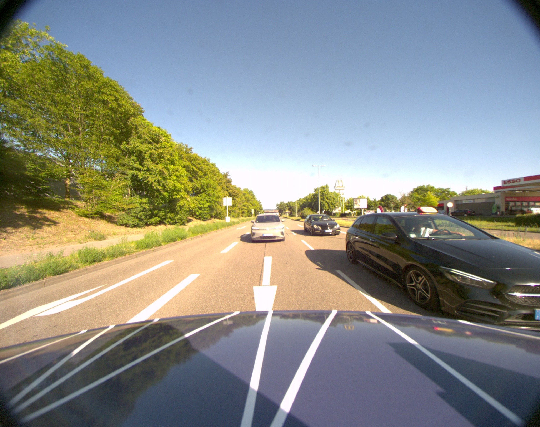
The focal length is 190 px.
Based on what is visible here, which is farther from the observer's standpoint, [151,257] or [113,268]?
[151,257]

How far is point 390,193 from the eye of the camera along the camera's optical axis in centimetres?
6348

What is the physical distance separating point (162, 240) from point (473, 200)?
56.0 m

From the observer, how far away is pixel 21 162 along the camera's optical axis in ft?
30.5

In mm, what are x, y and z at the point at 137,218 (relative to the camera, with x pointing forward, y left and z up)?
(14693, 10327, -215)

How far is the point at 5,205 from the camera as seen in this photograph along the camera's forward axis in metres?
10.3

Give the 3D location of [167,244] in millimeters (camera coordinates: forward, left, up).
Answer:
(9954, 5456, -1499)

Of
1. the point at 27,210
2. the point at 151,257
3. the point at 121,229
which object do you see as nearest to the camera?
the point at 151,257

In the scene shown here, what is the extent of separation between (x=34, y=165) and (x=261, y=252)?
1386cm

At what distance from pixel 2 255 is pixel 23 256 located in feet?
1.53

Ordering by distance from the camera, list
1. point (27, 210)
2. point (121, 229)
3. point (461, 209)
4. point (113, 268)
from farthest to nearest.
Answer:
point (461, 209) > point (121, 229) > point (27, 210) > point (113, 268)

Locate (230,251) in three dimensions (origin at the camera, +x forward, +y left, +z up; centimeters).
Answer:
(896, 193, -168)

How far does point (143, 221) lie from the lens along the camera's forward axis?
1506cm

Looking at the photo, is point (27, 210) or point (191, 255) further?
point (27, 210)

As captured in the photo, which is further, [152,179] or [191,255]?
[152,179]

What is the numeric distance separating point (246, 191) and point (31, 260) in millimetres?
70893

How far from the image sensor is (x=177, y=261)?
7371 mm

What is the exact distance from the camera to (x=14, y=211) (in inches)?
399

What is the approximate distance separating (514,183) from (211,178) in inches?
1762

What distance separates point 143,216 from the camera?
1509 cm

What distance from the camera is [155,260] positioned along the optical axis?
755cm

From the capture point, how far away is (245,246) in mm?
10241

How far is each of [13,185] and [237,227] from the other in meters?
18.6
